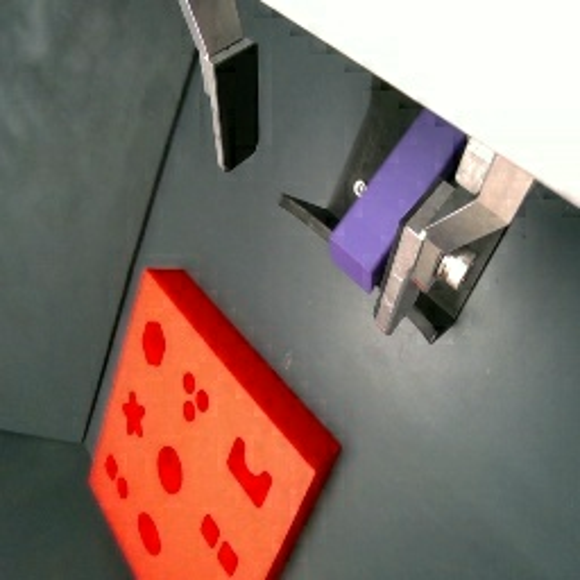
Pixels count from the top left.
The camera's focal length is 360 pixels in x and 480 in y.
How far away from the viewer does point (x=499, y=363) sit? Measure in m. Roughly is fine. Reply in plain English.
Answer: 0.24 m from the camera.
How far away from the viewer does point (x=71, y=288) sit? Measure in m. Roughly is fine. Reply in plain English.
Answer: 0.44 m from the camera.
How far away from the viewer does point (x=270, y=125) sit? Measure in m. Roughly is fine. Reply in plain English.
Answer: 0.34 m from the camera.
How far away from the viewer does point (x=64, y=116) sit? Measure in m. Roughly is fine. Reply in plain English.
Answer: 0.38 m from the camera.
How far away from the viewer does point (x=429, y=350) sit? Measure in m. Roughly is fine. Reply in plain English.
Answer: 0.26 m from the camera.
